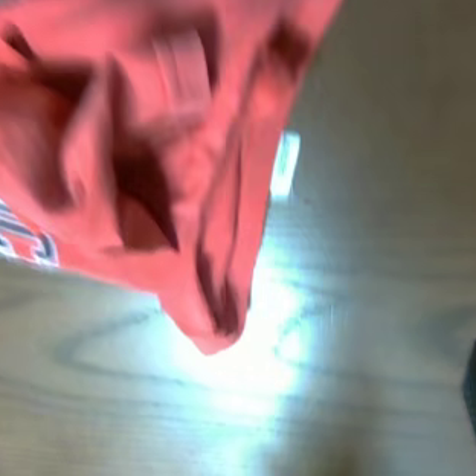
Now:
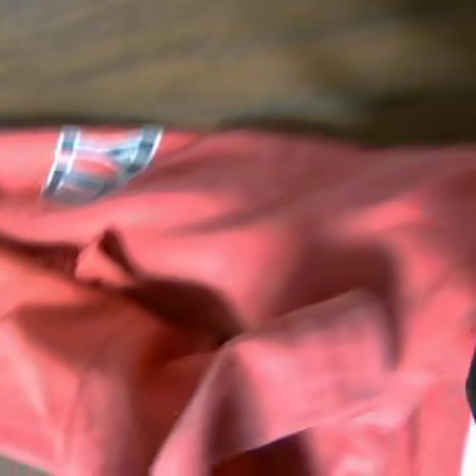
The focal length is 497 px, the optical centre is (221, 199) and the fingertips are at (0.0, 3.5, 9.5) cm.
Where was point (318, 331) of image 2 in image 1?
[167, 48]
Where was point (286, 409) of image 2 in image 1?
[152, 100]
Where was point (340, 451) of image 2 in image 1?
[191, 163]
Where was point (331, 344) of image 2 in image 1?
[176, 56]
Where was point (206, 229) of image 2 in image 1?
[88, 15]
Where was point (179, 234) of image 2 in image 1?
[67, 22]
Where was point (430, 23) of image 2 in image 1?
out of view
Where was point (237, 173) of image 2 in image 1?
out of view
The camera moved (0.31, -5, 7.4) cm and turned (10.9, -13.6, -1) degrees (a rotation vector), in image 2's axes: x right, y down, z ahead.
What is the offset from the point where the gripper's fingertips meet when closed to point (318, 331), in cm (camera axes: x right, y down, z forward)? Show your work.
Match in image 1: (167, 48)
Lens distortion: small
Corrected for the turn = (167, 48) rotated by (-10.9, 13.6, 1) degrees = (287, 147)
Parallax in y = 147 - 331 = -184 px
Pixels from centre = 147 - 199 = -52 px
Depth = (focal length * move down - pixels from centre * move ahead) / parallax = (497 * (-5) - (-52) * 7.4) / (-184) = (-2485 - (-384.8)) / (-184) = -2100.2 / (-184) = 11.4 cm
Right of the camera = (x - centre x) * depth / focal length = (318 - 221) * 11.4 / 497 = 2.2 cm
Down from the camera = (y - centre y) * depth / focal length = (331 - 199) * 11.4 / 497 = 3.0 cm
Offset = (right, down, depth) - fingertips = (2.2, 3.0, 11.4) - (0.0, 3.5, 9.5) = (2.2, -0.5, 1.9) cm
Would the fingertips close on that exact spot? no
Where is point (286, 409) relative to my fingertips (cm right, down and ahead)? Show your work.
Match in image 1: (152, 100)
Lens distortion: small
Corrected for the turn = (152, 100) rotated by (-10.9, 13.6, 1) degrees = (272, 196)
Parallax in y = 196 - 409 = -213 px
Pixels from centre = 196 - 199 = -3 px
Depth = (focal length * move down - pixels from centre * move ahead) / parallax = (497 * (-5) - (-3) * 7.4) / (-213) = (-2485 - (-22.2)) / (-213) = -2462.8 / (-213) = 11.6 cm
Right of the camera = (x - centre x) * depth / focal length = (286 - 221) * 11.6 / 497 = 1.5 cm
Down from the camera = (y - centre y) * depth / focal length = (409 - 199) * 11.6 / 497 = 4.9 cm
Offset = (right, down, depth) - fingertips = (1.5, 4.9, 11.6) - (0.0, 3.5, 9.5) = (1.5, 1.4, 2.1) cm
Would the fingertips close on that exact spot? no
